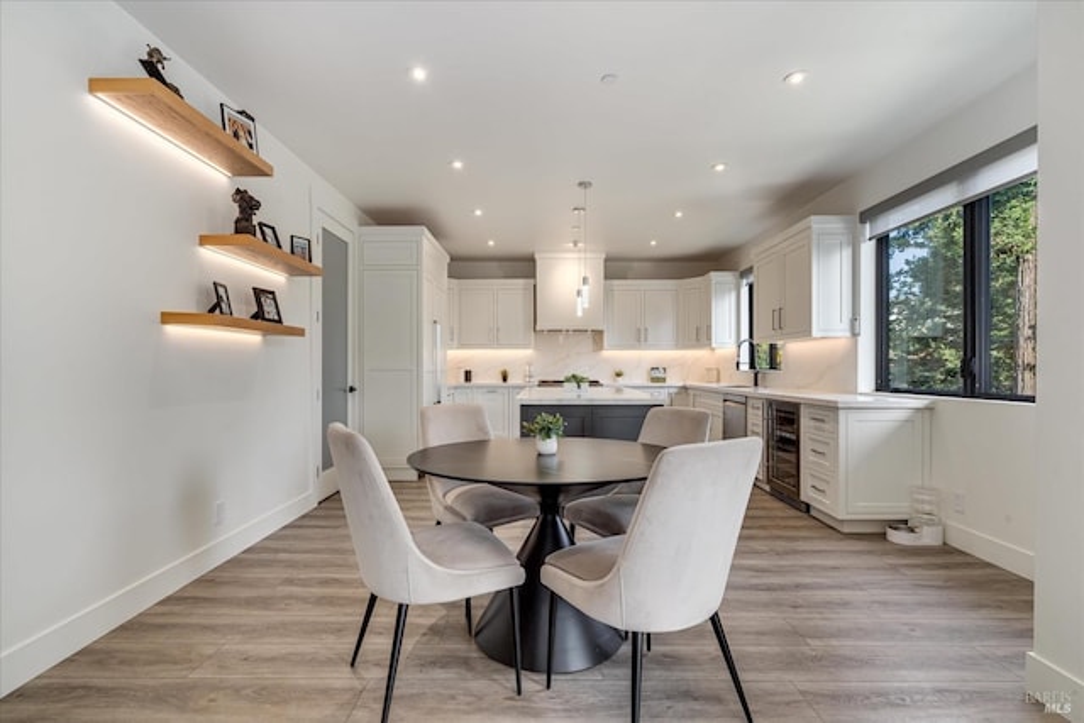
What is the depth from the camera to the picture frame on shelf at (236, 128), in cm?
286.9
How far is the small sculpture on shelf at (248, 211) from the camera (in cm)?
291.8
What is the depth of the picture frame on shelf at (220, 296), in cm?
279.5
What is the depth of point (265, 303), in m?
3.238
